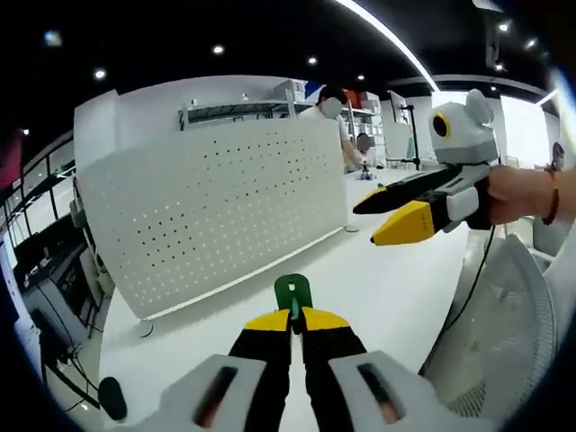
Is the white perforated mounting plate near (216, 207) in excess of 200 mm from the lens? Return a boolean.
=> true
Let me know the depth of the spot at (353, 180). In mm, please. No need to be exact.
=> 1440
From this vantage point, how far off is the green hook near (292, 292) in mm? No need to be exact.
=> 125
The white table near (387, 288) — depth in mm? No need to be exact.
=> 344
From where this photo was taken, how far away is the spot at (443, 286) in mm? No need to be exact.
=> 292
